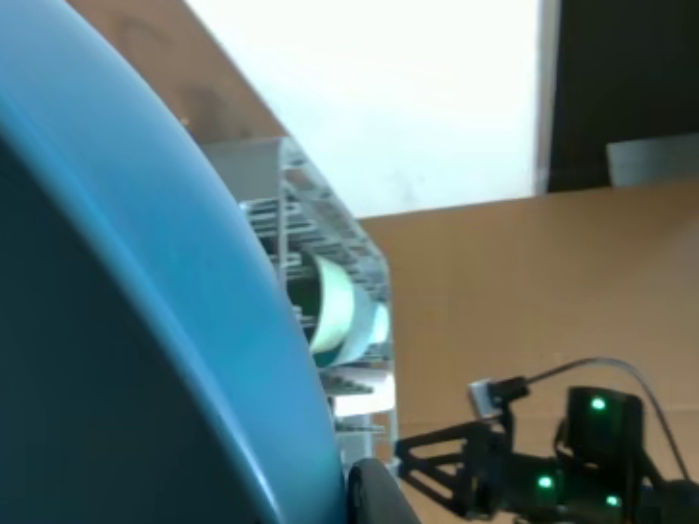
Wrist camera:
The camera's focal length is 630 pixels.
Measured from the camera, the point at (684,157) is 41.4 inches away.
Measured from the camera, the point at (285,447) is 2.8 inches away.
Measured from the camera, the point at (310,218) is 27.4 inches away.
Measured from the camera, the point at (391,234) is 48.7 inches away.
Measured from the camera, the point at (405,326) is 46.6 inches away.
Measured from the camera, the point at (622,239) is 43.6 inches away.
